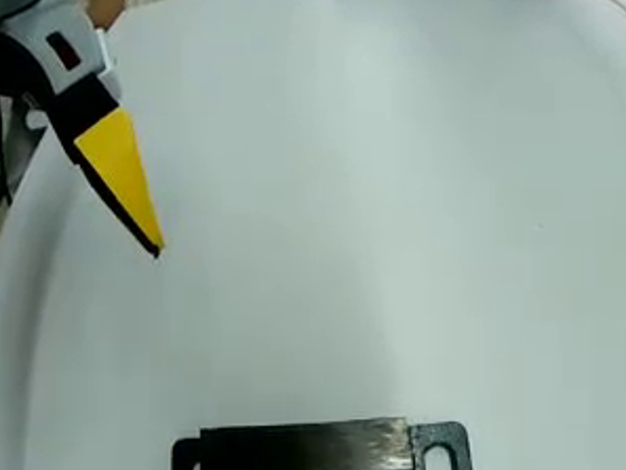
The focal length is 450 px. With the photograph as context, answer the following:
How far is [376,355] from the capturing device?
0.207 m

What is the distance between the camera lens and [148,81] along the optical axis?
37.0cm

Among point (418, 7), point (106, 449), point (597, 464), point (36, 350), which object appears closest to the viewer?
point (597, 464)

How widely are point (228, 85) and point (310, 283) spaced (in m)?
0.198

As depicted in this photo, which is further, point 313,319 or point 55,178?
point 55,178

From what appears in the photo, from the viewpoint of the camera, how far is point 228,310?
23.0 centimetres

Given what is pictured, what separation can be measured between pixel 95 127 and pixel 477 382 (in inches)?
7.56

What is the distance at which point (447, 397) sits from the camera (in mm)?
191

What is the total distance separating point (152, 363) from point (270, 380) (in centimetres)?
6.5

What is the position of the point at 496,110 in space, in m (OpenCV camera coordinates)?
(0.130, -0.094, 0.299)

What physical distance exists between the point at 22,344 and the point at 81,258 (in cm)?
6.8

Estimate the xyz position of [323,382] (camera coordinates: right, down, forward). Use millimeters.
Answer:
(4, 69, 202)

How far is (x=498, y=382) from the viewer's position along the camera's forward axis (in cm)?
19.1

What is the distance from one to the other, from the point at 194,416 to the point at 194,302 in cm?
6.2

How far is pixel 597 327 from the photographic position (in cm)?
19.8

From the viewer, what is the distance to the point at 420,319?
0.706 feet

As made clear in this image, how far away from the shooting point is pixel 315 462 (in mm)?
142

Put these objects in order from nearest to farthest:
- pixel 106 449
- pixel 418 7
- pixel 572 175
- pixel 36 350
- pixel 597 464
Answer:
pixel 597 464 < pixel 106 449 < pixel 36 350 < pixel 572 175 < pixel 418 7

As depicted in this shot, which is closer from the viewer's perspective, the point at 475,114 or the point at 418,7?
the point at 475,114

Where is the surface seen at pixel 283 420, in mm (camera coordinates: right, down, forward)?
(-15, 85, 194)

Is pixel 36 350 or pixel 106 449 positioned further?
pixel 36 350

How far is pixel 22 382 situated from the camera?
0.718ft

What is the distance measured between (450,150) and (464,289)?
102mm
